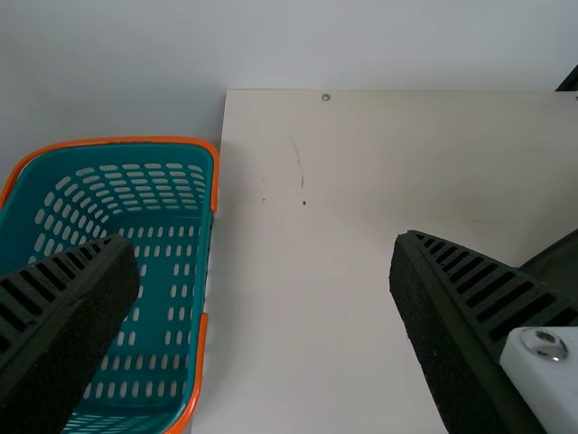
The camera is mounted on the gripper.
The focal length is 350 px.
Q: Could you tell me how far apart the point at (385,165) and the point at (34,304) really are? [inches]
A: 19.9
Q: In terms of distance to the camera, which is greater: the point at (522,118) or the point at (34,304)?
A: point at (522,118)
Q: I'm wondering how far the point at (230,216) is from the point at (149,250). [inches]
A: 8.6
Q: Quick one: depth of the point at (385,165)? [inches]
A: 21.0
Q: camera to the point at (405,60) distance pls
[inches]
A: 22.1
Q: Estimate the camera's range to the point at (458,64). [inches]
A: 22.4
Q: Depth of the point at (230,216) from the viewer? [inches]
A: 19.5
